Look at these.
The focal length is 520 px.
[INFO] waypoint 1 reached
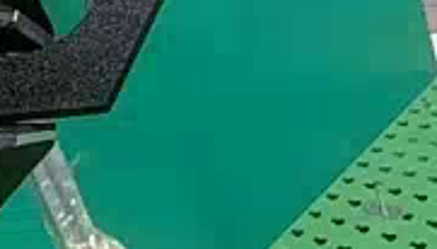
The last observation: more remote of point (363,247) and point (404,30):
point (404,30)
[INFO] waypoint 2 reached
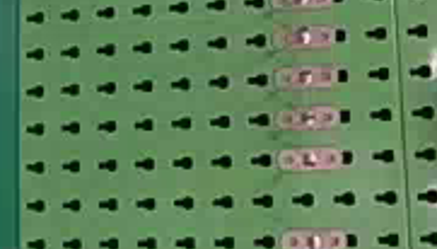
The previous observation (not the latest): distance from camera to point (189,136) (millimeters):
767
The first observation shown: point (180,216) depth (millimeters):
768
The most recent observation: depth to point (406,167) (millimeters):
615
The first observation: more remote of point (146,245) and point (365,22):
point (365,22)
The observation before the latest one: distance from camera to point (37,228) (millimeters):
647
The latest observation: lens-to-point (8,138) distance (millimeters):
705
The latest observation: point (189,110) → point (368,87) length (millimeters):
225
